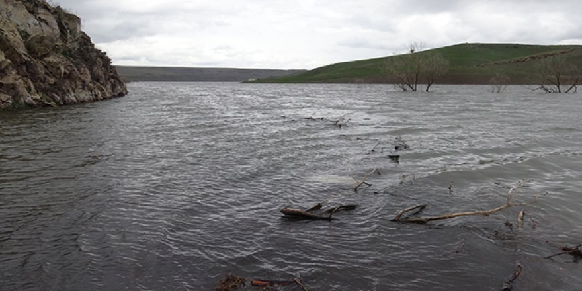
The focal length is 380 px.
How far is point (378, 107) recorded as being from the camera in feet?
148

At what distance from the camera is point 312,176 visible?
1460 cm

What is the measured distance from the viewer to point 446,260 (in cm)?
780

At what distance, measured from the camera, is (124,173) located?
47.3 ft

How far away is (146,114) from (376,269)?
113 ft

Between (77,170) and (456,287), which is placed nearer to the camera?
(456,287)

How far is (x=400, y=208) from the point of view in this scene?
1097cm

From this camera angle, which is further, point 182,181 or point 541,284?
point 182,181

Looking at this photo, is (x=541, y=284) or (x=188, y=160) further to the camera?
(x=188, y=160)

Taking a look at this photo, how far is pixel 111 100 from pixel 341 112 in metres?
33.4

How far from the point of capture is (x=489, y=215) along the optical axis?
10422 mm

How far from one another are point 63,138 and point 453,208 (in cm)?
2038

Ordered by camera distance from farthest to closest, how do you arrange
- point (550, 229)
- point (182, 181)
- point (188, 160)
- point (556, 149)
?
point (556, 149)
point (188, 160)
point (182, 181)
point (550, 229)

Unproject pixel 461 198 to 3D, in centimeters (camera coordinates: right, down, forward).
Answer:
(542, 167, 1196)

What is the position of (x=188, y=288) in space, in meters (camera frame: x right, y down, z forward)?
(-1.78, 2.48, 6.54)

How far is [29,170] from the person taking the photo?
14031mm

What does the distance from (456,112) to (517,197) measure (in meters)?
29.2

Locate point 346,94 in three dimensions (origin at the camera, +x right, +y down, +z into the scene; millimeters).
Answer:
(11748, -10775, 79062)

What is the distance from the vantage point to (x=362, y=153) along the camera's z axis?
19.2 m

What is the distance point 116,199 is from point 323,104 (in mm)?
43792

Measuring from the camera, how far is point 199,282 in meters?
6.75

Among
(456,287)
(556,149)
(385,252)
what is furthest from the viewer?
(556,149)

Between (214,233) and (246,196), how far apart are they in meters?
3.07
